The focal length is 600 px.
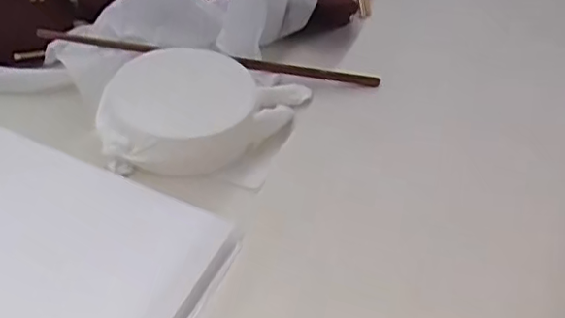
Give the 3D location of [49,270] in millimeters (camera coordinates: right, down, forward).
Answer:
(-151, 73, 389)

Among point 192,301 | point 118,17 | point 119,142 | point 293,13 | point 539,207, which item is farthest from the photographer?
point 539,207

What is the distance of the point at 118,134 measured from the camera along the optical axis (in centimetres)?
37.0

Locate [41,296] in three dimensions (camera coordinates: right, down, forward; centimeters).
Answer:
(-15.8, 9.0, 39.3)

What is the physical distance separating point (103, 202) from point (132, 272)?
0.051m

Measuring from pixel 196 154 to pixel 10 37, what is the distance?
6.74 inches

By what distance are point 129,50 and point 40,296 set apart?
0.584ft

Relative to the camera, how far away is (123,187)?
14.29 inches

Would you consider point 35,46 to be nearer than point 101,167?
No

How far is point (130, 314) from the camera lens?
39.4 centimetres

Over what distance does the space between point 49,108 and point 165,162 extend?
0.092 meters

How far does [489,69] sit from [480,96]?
12.0 cm

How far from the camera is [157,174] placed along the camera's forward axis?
0.376 meters

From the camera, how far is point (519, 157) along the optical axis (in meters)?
1.160

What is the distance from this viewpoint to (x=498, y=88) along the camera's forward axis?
111.6 centimetres

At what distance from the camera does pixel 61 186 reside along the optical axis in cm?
37.8

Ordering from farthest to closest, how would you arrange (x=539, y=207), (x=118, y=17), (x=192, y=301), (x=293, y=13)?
(x=539, y=207)
(x=293, y=13)
(x=118, y=17)
(x=192, y=301)

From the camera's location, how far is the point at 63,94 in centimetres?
40.1

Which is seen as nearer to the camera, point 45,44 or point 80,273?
point 80,273

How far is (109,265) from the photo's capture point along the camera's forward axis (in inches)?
15.21

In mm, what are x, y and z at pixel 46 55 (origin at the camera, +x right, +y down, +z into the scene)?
(-173, -76, 439)

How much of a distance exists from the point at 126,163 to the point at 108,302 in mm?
95
